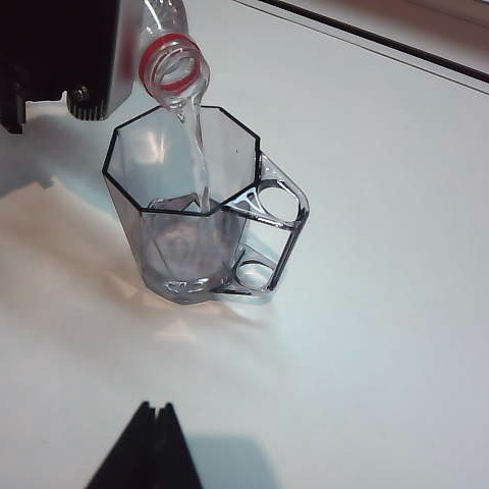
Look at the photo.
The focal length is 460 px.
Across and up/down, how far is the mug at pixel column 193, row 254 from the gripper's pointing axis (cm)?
Right 0.1 centimetres, then down 5.2 centimetres
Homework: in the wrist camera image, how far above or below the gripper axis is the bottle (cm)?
Up 4.1 centimetres
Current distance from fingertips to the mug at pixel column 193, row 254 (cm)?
15.4 centimetres
